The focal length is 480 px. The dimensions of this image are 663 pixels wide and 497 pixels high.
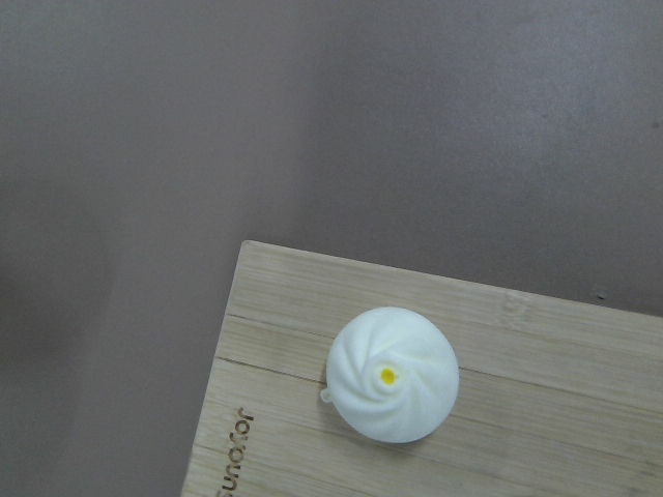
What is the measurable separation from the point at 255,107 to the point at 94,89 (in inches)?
4.35

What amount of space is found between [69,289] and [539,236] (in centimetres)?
27.2

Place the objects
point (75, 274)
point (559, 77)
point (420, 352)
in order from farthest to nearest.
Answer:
point (75, 274), point (559, 77), point (420, 352)

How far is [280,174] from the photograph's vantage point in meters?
0.28

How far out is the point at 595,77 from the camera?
25.9 centimetres

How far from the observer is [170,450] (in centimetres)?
26.4

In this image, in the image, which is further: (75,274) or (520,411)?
(75,274)

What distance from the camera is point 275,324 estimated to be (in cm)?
24.7

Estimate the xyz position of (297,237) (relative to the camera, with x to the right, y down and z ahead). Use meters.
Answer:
(-0.020, -0.005, 0.272)

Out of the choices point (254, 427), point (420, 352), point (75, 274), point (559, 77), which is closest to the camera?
point (420, 352)

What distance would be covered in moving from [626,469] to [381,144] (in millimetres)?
197

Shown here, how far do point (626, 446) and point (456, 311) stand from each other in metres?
0.09

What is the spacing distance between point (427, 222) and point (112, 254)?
18.8 centimetres

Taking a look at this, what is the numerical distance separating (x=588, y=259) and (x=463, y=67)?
0.12 m

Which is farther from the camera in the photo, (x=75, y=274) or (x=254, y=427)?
(x=75, y=274)

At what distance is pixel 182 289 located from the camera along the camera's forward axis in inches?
10.98

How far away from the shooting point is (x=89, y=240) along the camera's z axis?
0.29m

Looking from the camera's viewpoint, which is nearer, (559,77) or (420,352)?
(420,352)

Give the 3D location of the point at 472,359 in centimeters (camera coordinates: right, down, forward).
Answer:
(6.7, 5.4, 22.9)

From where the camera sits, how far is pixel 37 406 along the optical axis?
282mm

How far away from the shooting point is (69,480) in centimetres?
27.2

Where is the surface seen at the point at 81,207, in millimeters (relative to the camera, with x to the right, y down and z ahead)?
(-156, -25, 298)

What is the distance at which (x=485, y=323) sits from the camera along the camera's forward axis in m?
0.23
